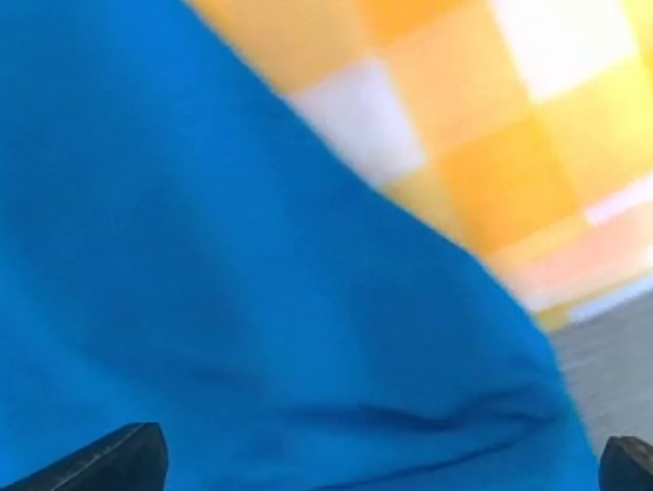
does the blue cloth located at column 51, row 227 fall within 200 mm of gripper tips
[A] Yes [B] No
A
